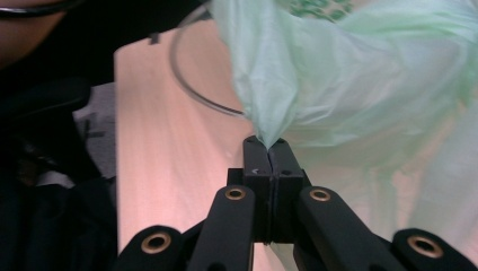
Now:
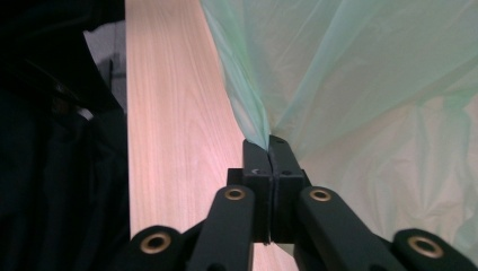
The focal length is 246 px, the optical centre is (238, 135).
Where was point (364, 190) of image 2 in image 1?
hidden
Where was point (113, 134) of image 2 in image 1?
[96, 205]
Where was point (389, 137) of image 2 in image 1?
hidden
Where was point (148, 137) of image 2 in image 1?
[136, 213]
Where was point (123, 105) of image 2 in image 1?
[98, 165]
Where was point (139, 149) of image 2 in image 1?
[128, 225]
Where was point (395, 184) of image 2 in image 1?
hidden
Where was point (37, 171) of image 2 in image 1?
[19, 251]
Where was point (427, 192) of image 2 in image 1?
hidden
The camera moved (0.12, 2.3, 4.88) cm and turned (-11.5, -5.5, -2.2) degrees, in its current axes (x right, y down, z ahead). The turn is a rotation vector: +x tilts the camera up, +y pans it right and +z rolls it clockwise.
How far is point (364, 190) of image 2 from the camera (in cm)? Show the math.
Match in image 1: hidden, so can't triangulate
Estimated depth ~ 19.0 cm
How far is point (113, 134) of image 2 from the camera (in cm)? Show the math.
Match in image 1: (96, 205)
Lens distortion: small
Without the rotation = (96, 205) rotated by (11.5, 5.5, 2.2) degrees = (128, 147)
Disparity in x = 128 - 113 = 15 px
Pixels from centre = 128 - 238 = -110 px
Depth = (focal length * move right - pixels from centre * move ahead) / disparity = (246 * 0.12 - (-110) * 4.88) / 15 = (29.52 - (-536.8)) / 15 = 566.32 / 15 = 37.8 cm
